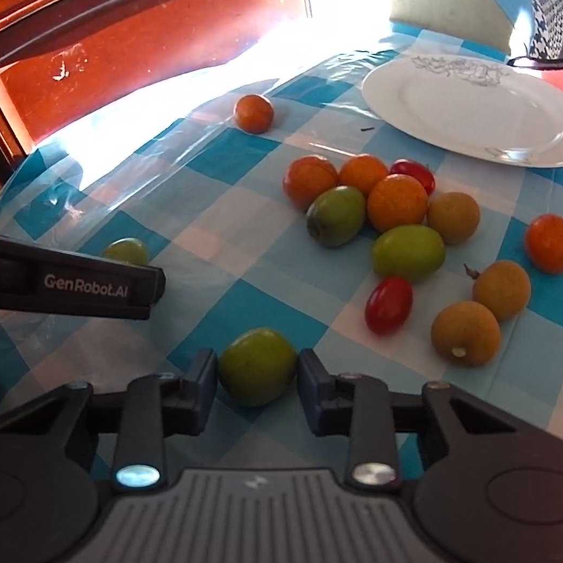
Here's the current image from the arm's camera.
**Question:** Planning a pinch grasp: is the smooth green fruit narrower than the 10 mm finger gap?
**Answer:** no

**Question:** i need the depth for the smooth green fruit
**Answer:** 135 mm

